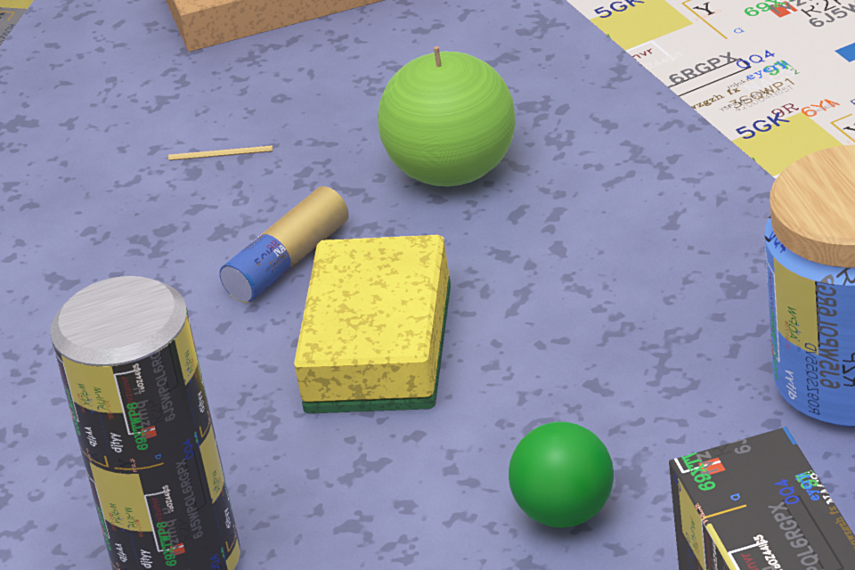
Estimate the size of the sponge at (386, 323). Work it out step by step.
Real size ≈ 6.6 cm
Opposite edges: (301, 327), (445, 321)
Size in the image = √((445 − 301)² + (327 − 321)²) = 144 px
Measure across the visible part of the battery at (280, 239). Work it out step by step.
Real size ≈ 2.1 cm
Opposite edges: (270, 227), (298, 261)
Size in the image = √((298 − 270)² + (261 − 227)²) = 44 px
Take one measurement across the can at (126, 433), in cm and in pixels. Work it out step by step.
Real size ≈ 5.2 cm
Opposite edges: (79, 444), (210, 415)
Size in the image = √((210 − 79)² + (444 − 415)²) = 134 px
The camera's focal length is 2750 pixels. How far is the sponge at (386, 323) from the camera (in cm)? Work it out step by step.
Distance from the camera = focal length × real size / size in the image = 2750 × 6.6 / 144 = 126.0 cm
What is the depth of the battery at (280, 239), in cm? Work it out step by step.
Distance from the camera = focal length × real size / size in the image = 2750 × 2.1 / 44 = 131.2 cm
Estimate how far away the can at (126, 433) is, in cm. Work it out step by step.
Distance from the camera = focal length × real size / size in the image = 2750 × 5.2 / 134 = 106.7 cm
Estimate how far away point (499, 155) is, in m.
1.303
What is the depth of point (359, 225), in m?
1.307
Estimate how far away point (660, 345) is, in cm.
120.8
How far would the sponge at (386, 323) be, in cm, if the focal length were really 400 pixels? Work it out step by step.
Distance from the camera = focal length × real size / size in the image = 400 × 6.6 / 144 = 18.3 cm
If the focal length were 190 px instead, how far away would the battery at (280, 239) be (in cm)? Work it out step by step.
Distance from the camera = focal length × real size / size in the image = 190 × 2.1 / 44 = 9.1 cm
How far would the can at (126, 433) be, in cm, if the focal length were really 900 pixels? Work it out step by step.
Distance from the camera = focal length × real size / size in the image = 900 × 5.2 / 134 = 34.9 cm
